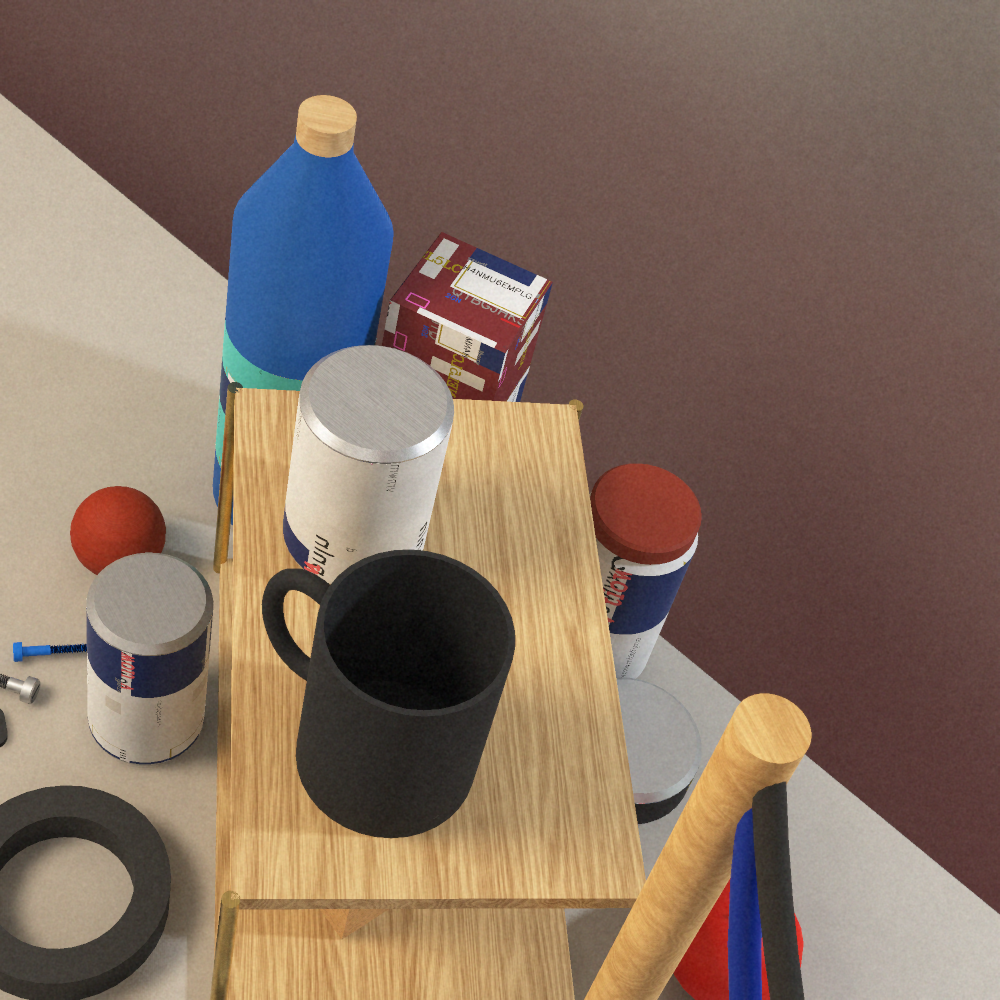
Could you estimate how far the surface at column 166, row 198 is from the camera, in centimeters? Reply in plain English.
In this image, the depth of the surface at column 166, row 198 is roughly 184.5 cm.
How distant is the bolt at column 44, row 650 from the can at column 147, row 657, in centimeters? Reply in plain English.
Measured in 3D, the distance from the can at column 147, row 657 to the bolt at column 44, row 650 is 14.3 cm.
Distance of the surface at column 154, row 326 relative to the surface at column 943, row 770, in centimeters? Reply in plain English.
As the crow flies, the surface at column 943, row 770 to the surface at column 154, row 326 is 75.0 cm.
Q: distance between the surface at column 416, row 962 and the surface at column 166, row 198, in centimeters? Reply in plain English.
From the surface at column 416, row 962 to the surface at column 166, row 198 it is 109.5 cm.
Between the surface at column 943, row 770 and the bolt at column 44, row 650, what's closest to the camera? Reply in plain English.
Of the surface at column 943, row 770 and the bolt at column 44, row 650, the shallower in depth is the bolt at column 44, row 650.
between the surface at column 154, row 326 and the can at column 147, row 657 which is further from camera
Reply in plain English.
Of the surface at column 154, row 326 and the can at column 147, row 657, the more distant from the viewpoint is the surface at column 154, row 326.
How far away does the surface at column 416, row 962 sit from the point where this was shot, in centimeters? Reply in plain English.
Relative to the camera, the surface at column 416, row 962 sits at a depth of 95.5 cm.
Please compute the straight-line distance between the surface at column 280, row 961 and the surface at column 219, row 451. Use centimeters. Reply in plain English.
In the real scene, the surface at column 280, row 961 and the surface at column 219, row 451 are separated by 32.0 cm, point to point.
